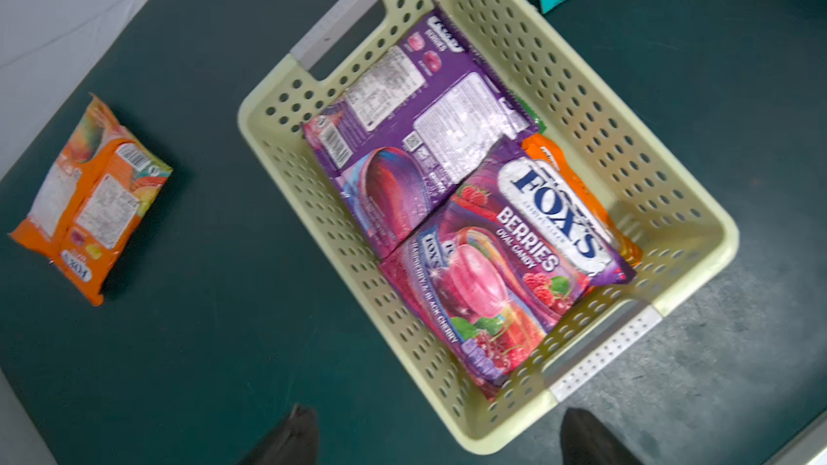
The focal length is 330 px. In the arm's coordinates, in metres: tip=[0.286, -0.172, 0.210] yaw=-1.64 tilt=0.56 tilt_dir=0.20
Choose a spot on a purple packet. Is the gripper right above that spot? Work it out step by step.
Purple packet: pixel (422, 126)
Where the gripper would land: (473, 331)
Gap right in the picture ≈ -0.038 m
Gap up in the picture ≈ 0.147 m
Picture right, in the arm's axes = (cos(yaw), sin(yaw)) = (cos(-1.64), sin(-1.64)) = (-0.069, -0.998)
Picture up, in the arm's axes = (-sin(yaw), cos(yaw)) = (0.998, -0.069)
Move = gap right × picture right + gap up × picture up = -0.038 × (-0.069, -0.998) + 0.147 × (0.998, -0.069) = (0.149, 0.028) m
New position = tip + move = (0.286, -0.172) + (0.149, 0.028) = (0.435, -0.144) m
Length of the move = √(0.149² + 0.028²) = 0.152 m
Lined up (within 0.02 m)? 0.152 ≥ 0.02, so no
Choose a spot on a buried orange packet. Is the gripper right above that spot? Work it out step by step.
Buried orange packet: pixel (577, 182)
Where the gripper would land: (473, 331)
Gap right in the picture ≈ 0.084 m
Gap up in the picture ≈ 0.108 m
Picture right, in the arm's axes = (cos(yaw), sin(yaw)) = (cos(-1.64), sin(-1.64)) = (-0.069, -0.998)
Picture up, in the arm's axes = (-sin(yaw), cos(yaw)) = (0.998, -0.069)
Move = gap right × picture right + gap up × picture up = 0.084 × (-0.069, -0.998) + 0.108 × (0.998, -0.069) = (0.102, -0.091) m
New position = tip + move = (0.286, -0.172) + (0.102, -0.091) = (0.388, -0.263) m
Length of the move = √(0.102² + (-0.091)²) = 0.137 m
Lined up (within 0.02 m)? 0.137 ≥ 0.02, so no
